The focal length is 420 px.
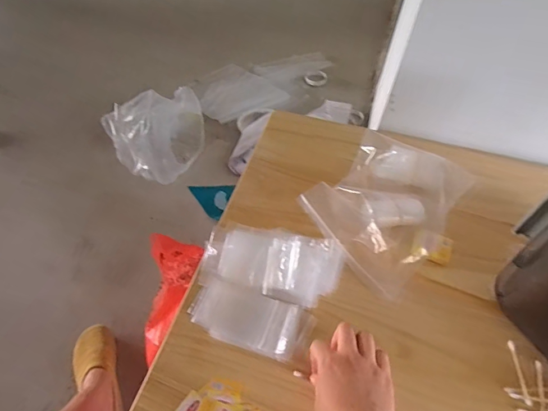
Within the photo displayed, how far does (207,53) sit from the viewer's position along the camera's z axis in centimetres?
248.8

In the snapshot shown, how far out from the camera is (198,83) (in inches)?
62.72

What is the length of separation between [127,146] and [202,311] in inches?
34.90

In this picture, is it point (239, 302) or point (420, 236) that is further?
point (420, 236)

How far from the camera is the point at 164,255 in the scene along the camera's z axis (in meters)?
0.920

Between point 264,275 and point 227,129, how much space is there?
3.331ft

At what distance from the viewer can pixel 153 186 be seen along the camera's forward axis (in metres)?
1.279

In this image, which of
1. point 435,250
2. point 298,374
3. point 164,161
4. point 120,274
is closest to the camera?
point 298,374

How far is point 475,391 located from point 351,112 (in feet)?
3.694

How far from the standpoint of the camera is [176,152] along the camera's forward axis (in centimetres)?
132.7

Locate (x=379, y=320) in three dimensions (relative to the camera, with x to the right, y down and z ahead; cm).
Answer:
(13.4, 15.0, 57.0)

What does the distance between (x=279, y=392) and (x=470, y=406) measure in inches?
8.72

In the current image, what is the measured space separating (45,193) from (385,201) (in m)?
1.099

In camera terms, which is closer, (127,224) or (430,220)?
(430,220)

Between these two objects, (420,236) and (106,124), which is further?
(106,124)

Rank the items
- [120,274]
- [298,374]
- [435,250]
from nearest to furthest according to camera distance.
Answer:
[298,374]
[435,250]
[120,274]

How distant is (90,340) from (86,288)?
19.7cm

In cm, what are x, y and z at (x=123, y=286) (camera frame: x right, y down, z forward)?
(-43.1, 22.8, 114.8)

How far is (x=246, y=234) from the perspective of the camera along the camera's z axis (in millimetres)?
599

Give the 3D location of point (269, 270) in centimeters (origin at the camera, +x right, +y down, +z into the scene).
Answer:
(-0.9, 8.7, 56.8)

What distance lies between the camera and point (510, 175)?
76.9cm

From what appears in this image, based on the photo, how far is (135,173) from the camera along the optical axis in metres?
1.298

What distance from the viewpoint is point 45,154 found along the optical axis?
1254mm
